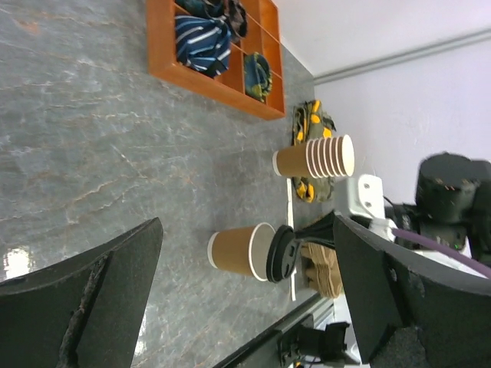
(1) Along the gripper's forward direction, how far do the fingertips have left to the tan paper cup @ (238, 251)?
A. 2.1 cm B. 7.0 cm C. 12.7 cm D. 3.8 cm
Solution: C.
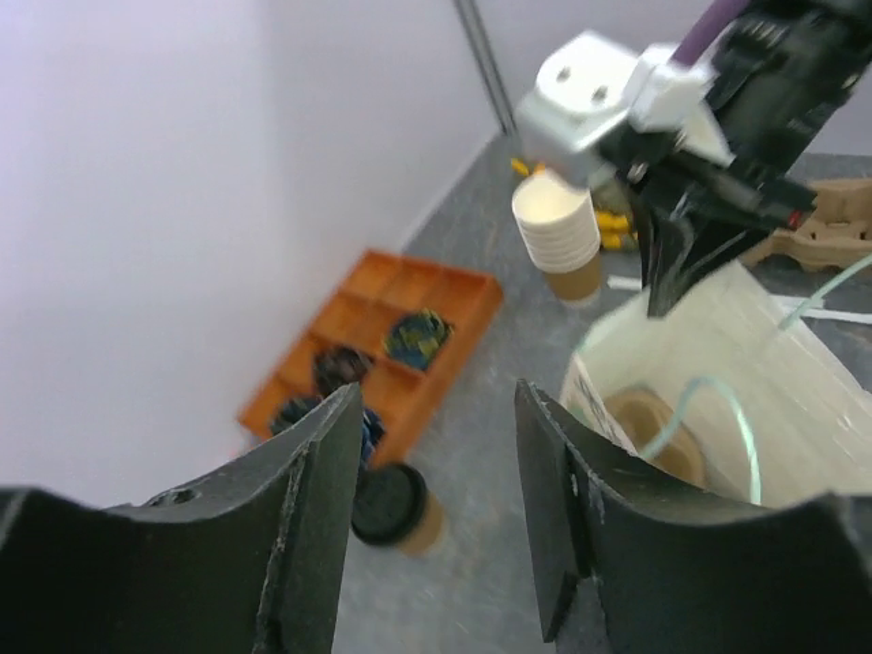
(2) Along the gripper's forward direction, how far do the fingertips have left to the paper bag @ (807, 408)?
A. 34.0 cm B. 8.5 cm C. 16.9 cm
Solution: B.
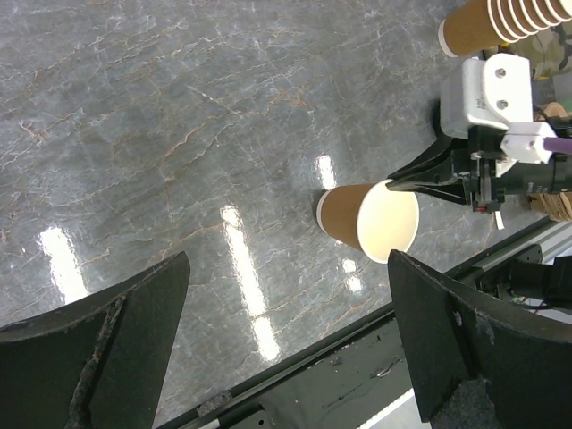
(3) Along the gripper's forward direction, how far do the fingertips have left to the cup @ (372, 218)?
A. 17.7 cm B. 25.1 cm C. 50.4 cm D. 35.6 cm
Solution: A.
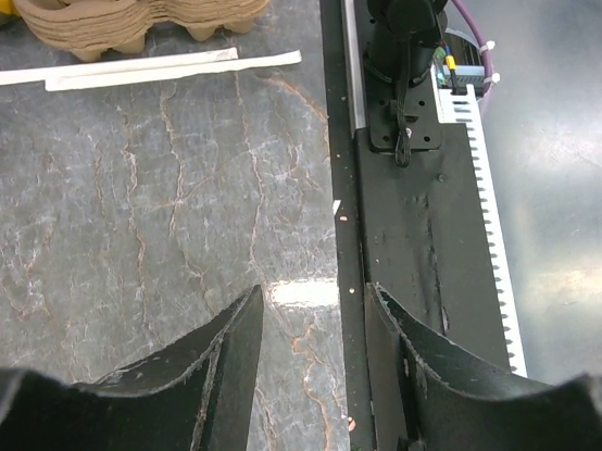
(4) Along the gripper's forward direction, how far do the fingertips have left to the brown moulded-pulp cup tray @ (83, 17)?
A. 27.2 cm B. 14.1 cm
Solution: A.
